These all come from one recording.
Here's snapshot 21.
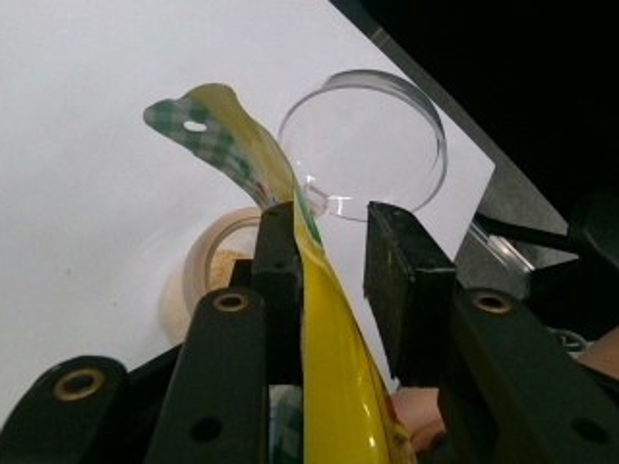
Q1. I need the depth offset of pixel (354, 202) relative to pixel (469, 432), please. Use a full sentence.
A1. With pixel (469, 432) set to zero depth, pixel (354, 202) sits at 0.153 metres.

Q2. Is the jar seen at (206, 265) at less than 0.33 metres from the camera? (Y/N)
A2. Y

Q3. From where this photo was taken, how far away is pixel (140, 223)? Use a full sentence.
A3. In this image, the depth of pixel (140, 223) is roughly 0.283 metres.

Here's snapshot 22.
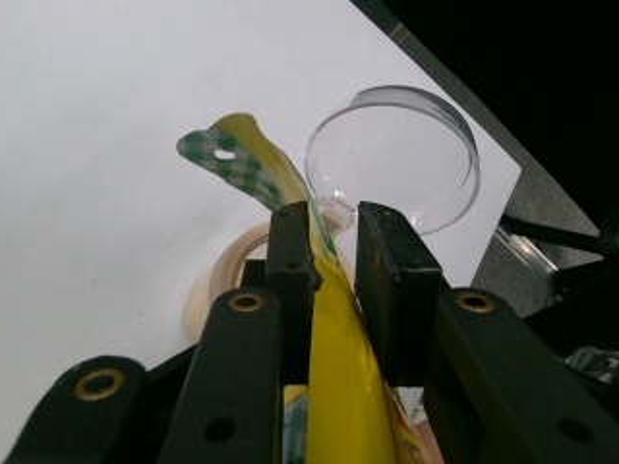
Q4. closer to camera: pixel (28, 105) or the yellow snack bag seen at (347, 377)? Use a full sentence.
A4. Between the yellow snack bag seen at (347, 377) and pixel (28, 105), the nearer to the camera turns out to be the yellow snack bag seen at (347, 377).

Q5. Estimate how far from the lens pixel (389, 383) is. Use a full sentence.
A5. The range from the camera to pixel (389, 383) is 0.086 metres.

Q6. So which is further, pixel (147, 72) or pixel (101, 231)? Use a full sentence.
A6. Between pixel (147, 72) and pixel (101, 231), the greater distance from the camera belongs to pixel (147, 72).

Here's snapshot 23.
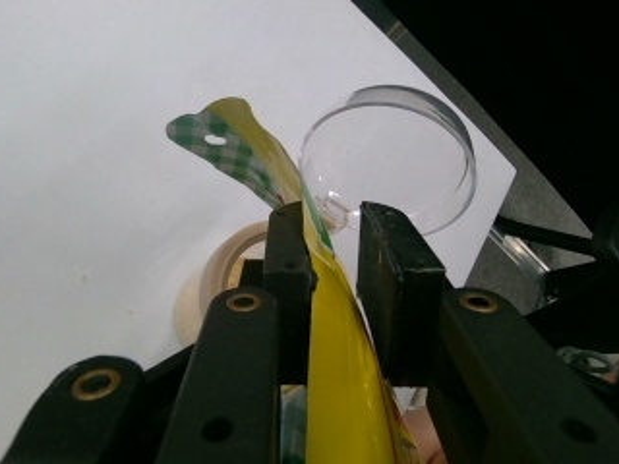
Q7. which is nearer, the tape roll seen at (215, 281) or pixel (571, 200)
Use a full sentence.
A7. For the tape roll seen at (215, 281) versus pixel (571, 200), closer to the camera is the tape roll seen at (215, 281).

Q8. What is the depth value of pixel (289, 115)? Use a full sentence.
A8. Relative to the camera, pixel (289, 115) sits at a depth of 0.360 metres.

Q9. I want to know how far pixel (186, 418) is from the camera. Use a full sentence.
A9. Pixel (186, 418) is at a depth of 0.050 metres.

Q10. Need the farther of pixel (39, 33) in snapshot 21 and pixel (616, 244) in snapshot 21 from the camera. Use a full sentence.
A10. Checking pixel (39, 33) in snapshot 21 against pixel (616, 244) in snapshot 21, the farther from the camera turns out to be pixel (616, 244) in snapshot 21.

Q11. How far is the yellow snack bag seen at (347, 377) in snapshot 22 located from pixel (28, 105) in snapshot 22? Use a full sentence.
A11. The yellow snack bag seen at (347, 377) in snapshot 22 and pixel (28, 105) in snapshot 22 are 0.294 metres apart.

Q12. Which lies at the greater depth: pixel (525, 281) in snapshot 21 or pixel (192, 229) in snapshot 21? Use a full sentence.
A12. As for pixel (525, 281) in snapshot 21 and pixel (192, 229) in snapshot 21, the farther away is pixel (525, 281) in snapshot 21.

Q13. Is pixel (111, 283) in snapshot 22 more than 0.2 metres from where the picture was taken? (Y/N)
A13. Y

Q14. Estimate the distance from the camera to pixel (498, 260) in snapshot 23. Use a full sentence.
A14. The camera depth at pixel (498, 260) in snapshot 23 is 1.378 metres.

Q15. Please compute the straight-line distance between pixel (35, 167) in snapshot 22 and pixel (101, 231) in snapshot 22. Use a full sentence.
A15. A string stretched from pixel (35, 167) in snapshot 22 to pixel (101, 231) in snapshot 22 would measure 0.058 metres.

